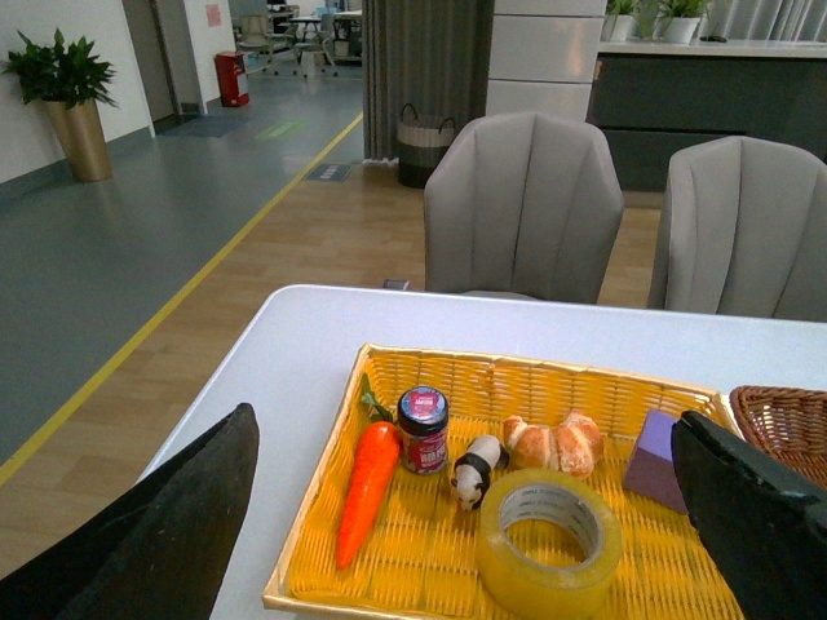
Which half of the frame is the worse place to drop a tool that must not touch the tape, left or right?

Right

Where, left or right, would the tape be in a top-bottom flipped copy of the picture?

Right

